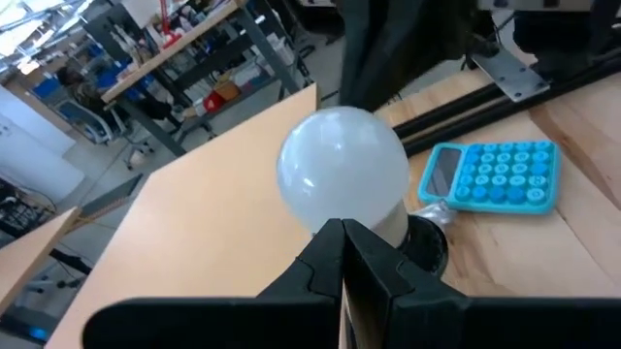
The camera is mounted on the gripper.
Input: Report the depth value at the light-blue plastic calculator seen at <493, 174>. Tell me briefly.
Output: The distance between the lens and the light-blue plastic calculator seen at <493, 174> is 0.390 m.
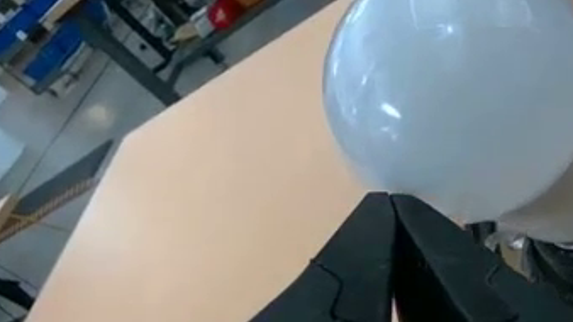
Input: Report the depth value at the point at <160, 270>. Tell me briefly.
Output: The distance between the lens and the point at <160, 270> is 0.749 m.
